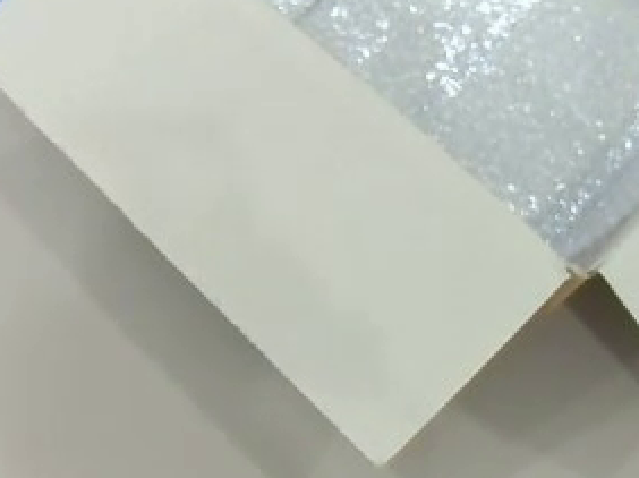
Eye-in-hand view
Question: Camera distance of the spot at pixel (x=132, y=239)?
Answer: Depth: 47.5 centimeters.

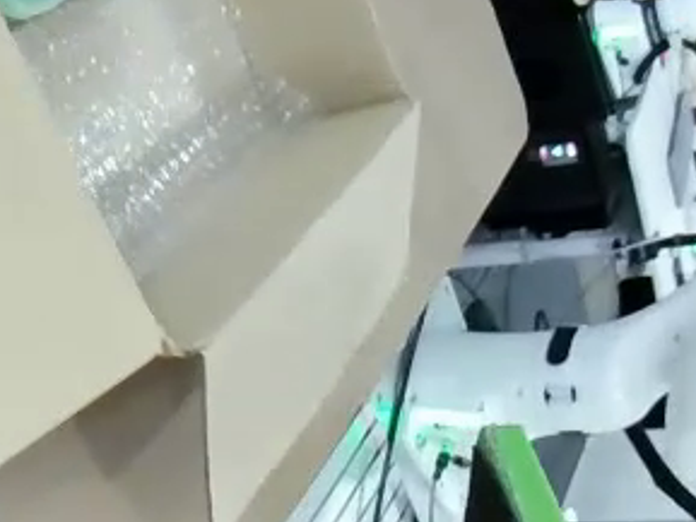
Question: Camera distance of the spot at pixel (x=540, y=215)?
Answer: Depth: 272.4 centimeters.

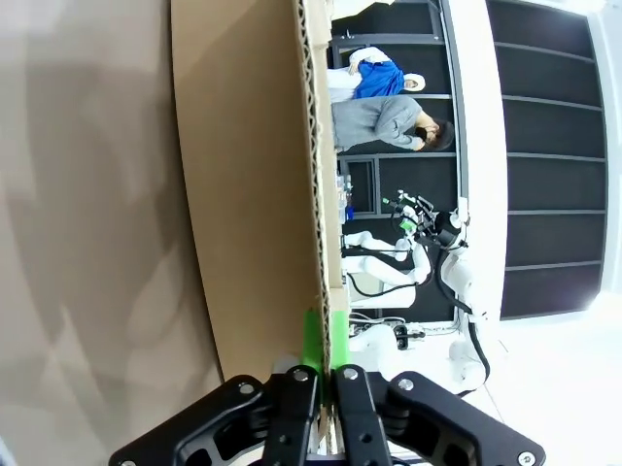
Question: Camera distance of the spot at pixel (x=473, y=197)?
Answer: Depth: 458.6 centimeters.

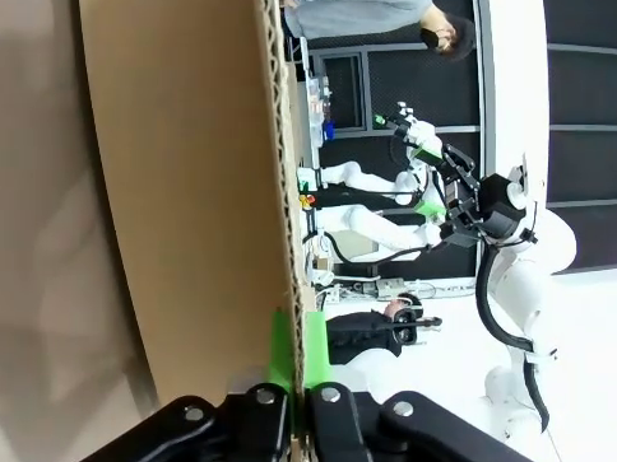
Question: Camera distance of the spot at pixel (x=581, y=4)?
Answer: Depth: 383.0 centimeters.

